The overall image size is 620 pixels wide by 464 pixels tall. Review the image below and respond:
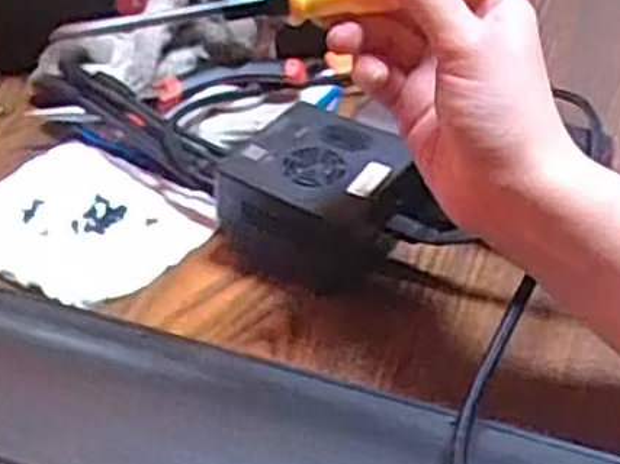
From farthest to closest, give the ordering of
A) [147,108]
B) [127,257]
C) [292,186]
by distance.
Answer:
[147,108] → [127,257] → [292,186]

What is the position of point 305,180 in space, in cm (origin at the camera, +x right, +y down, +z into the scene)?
(-0.2, -2.4, 42.9)

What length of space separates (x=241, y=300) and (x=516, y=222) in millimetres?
161

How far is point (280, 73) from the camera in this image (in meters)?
0.540

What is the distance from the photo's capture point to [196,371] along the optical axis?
37.6 centimetres

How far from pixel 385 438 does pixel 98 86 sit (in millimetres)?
286

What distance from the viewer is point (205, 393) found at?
0.359m

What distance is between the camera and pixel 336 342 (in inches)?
16.62

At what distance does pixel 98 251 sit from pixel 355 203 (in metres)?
0.140

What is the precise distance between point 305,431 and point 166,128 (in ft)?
0.741

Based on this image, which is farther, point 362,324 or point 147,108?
point 147,108

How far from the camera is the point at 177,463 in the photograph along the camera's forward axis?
32.0 centimetres

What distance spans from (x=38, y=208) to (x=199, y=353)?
0.160 m

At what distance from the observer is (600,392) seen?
0.384 meters

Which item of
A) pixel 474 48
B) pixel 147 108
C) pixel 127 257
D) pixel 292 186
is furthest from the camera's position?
pixel 147 108

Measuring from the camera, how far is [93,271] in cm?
45.7

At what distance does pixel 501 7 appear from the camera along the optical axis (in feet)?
1.076

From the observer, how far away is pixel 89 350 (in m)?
0.387

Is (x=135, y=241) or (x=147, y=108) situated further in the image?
(x=147, y=108)

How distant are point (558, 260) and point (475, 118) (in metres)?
0.061

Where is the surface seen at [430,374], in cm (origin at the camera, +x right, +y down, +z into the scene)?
(5.4, 6.3, 40.8)

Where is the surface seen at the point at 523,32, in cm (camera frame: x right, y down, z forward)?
(7.8, -7.3, 32.5)

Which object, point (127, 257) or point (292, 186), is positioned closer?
point (292, 186)
